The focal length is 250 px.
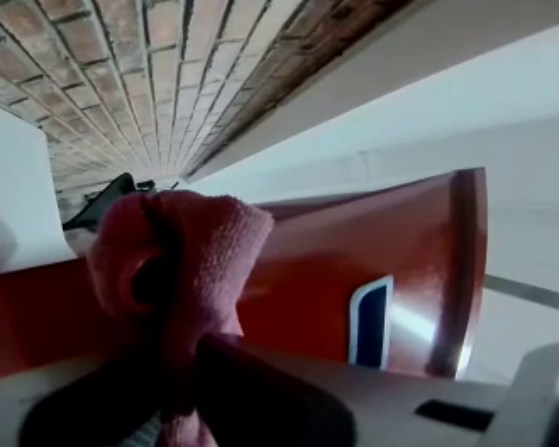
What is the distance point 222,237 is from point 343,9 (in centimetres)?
44.6

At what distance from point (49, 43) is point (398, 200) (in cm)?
41.2

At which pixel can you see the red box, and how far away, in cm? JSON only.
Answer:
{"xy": [315, 281], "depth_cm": 14.7}

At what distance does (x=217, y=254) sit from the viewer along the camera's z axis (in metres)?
0.091

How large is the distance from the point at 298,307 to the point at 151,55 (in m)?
0.422

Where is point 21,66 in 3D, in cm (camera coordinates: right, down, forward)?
(-33.6, -23.0, 19.5)

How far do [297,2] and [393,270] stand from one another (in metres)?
0.366

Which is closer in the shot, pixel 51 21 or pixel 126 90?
pixel 51 21

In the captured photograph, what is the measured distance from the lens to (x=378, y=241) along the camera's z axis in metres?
0.165

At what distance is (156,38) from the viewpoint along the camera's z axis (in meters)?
0.289

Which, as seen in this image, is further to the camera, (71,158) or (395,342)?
(71,158)

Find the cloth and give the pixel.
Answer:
(177, 256)

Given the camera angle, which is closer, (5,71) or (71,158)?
(5,71)

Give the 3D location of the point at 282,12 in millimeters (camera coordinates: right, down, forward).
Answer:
(28, -309, 328)

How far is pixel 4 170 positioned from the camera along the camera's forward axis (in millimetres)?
258

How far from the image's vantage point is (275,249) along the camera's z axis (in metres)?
0.135

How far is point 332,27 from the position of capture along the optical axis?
0.407 metres

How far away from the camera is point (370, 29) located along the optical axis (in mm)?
427

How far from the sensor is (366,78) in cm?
44.4
